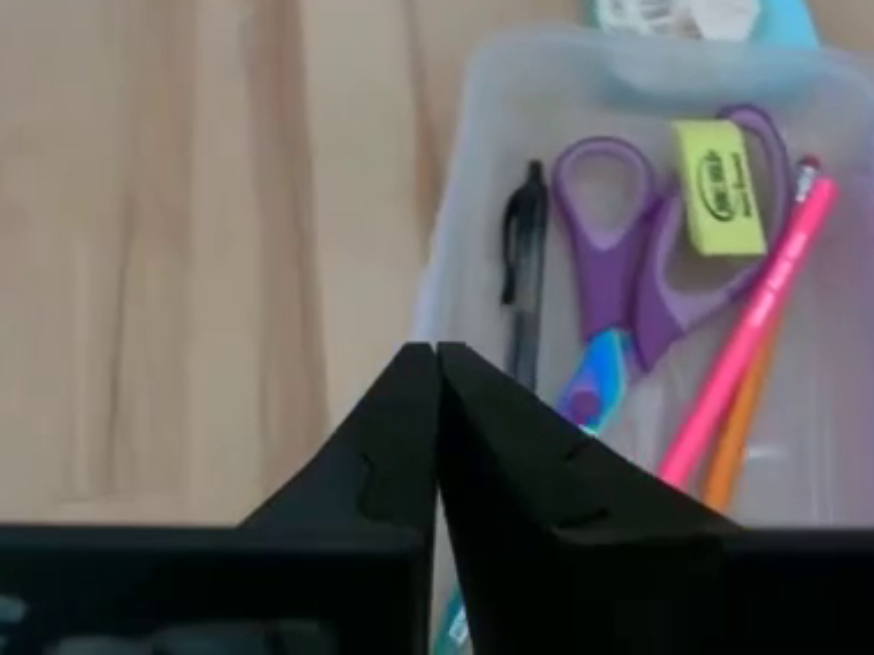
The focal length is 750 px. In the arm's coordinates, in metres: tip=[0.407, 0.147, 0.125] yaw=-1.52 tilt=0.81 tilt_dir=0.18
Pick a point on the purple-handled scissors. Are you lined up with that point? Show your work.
Purple-handled scissors: pixel (628, 264)
Where the gripper would land if lowered vertically: (451, 488)
Offset right in the image ≈ 0.061 m
Offset up in the image ≈ 0.068 m
Image right, in the arm's axes = (cos(yaw), sin(yaw)) = (cos(-1.52), sin(-1.52)) = (0.051, -0.999)
Image up, in the arm's axes = (-sin(yaw), cos(yaw)) = (0.999, 0.051)
Move = offset right * image right + offset up * image up = 0.061 * (0.051, -0.999) + 0.068 * (0.999, 0.051) = (0.071, -0.057) m
Goal = tip + move = (0.407, 0.147) + (0.071, -0.057) = (0.478, 0.090) m
Distance to move = sqrt(0.071^2 + (-0.057)^2) = 0.091 m
Lined up (within 0.02 m)? 0.091 >= 0.02, so no
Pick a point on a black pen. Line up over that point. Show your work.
Black pen: pixel (526, 275)
Where the gripper would land if lowered vertically: (451, 488)
Offset right in the image ≈ 0.028 m
Offset up in the image ≈ 0.067 m
Image right, in the arm's axes = (cos(yaw), sin(yaw)) = (cos(-1.52), sin(-1.52)) = (0.051, -0.999)
Image up, in the arm's axes = (-sin(yaw), cos(yaw)) = (0.999, 0.051)
Move = offset right * image right + offset up * image up = 0.028 * (0.051, -0.999) + 0.067 * (0.999, 0.051) = (0.068, -0.025) m
Goal = tip + move = (0.407, 0.147) + (0.068, -0.025) = (0.475, 0.122) m
Distance to move = sqrt(0.068^2 + (-0.025)^2) = 0.072 m
Already lined up (within 0.02 m)? 0.072 >= 0.02, so no
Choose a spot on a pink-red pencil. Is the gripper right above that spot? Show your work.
Pink-red pencil: pixel (746, 344)
Where the gripper would land if lowered vertically: (451, 488)
Offset right in the image ≈ 0.090 m
Offset up in the image ≈ 0.038 m
Image right, in the arm's axes = (cos(yaw), sin(yaw)) = (cos(-1.52), sin(-1.52)) = (0.051, -0.999)
Image up, in the arm's axes = (-sin(yaw), cos(yaw)) = (0.999, 0.051)
Move = offset right * image right + offset up * image up = 0.090 * (0.051, -0.999) + 0.038 * (0.999, 0.051) = (0.043, -0.088) m
Goal = tip + move = (0.407, 0.147) + (0.043, -0.088) = (0.450, 0.059) m
Distance to move = sqrt(0.043^2 + (-0.088)^2) = 0.098 m
Lined up (within 0.02 m)? 0.098 >= 0.02, so no
